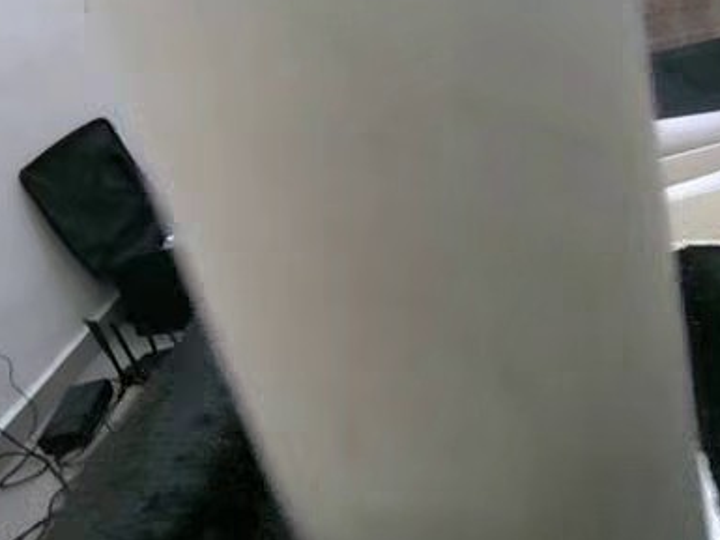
Does the surface at (x=360, y=105) lie beyond 3 cm of the camera? Write 1 for yes and 0 for no.
Answer:
1
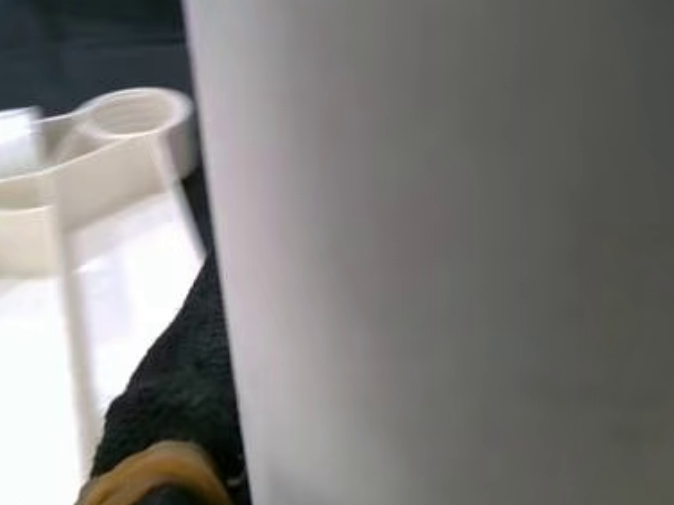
Does the thick white leg located at (x=517, y=176) lie beyond 3 cm of the camera? Write 1 for yes and 0 for no.
Answer:
1
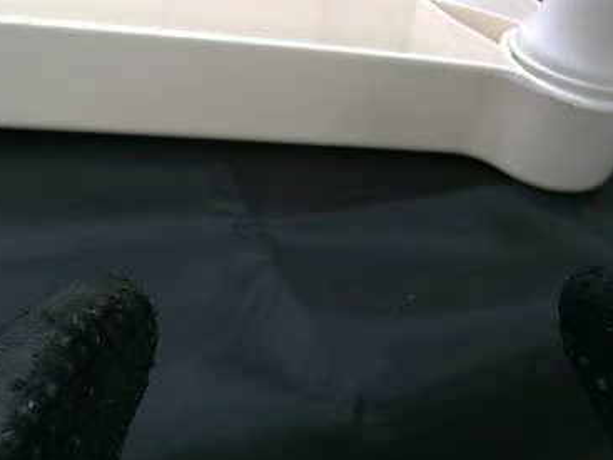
Does the surface at (x=116, y=397) lie beyond 20 cm of the camera? Write 1 for yes and 0 for no.
Answer:
0
